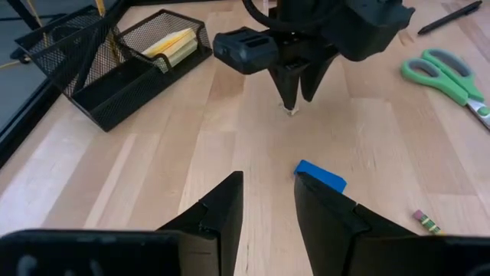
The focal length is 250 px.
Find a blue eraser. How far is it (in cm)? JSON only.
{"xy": [338, 181], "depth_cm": 24.4}
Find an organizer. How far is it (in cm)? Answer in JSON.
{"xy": [87, 56], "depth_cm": 32.3}
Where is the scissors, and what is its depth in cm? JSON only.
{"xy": [449, 77], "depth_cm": 30.9}
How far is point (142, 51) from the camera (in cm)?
41.1
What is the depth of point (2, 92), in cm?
185.1
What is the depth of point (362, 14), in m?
0.186
